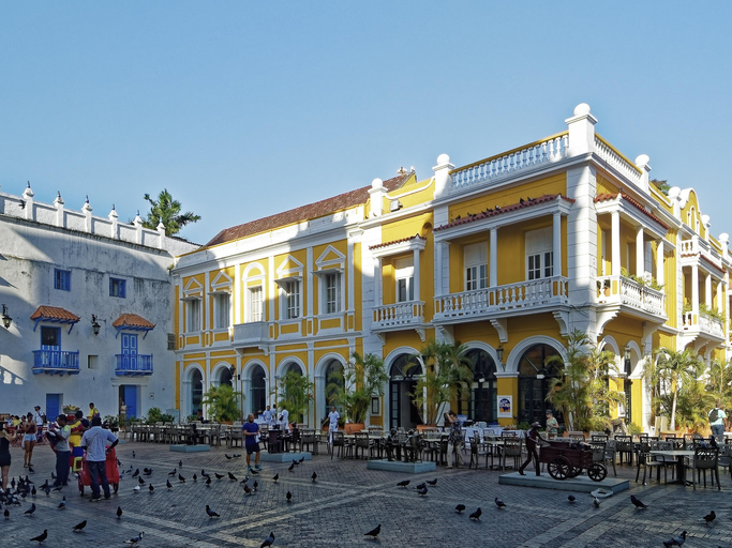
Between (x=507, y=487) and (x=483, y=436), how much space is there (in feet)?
13.3

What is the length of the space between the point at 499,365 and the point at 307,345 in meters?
9.86

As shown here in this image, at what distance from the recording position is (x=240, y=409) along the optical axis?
105ft

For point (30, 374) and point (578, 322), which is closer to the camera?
point (578, 322)

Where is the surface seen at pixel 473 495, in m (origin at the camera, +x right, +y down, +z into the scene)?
(2.08, 4.29, 13.47)

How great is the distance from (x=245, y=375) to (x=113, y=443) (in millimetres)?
19248

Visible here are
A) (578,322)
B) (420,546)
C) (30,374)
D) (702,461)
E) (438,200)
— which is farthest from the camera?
(30,374)

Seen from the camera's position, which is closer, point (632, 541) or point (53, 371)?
point (632, 541)

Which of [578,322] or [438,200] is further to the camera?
[438,200]

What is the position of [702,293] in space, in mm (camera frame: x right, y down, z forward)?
(15166, 894, 31529)

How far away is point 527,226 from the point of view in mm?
22694

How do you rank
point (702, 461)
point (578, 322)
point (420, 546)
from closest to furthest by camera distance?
point (420, 546) → point (702, 461) → point (578, 322)

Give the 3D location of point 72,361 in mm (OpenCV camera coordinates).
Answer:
(-13301, 3956, 31071)

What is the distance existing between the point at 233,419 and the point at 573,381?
55.4 ft

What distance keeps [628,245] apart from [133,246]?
23698 millimetres

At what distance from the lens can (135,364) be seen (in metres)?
34.1

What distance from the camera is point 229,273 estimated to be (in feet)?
111

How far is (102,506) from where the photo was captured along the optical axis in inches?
498

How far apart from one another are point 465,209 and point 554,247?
422cm

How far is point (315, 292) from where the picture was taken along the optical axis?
97.9 feet

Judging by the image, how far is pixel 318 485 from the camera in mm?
14927

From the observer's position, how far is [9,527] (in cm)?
1088

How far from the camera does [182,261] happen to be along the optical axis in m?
36.7
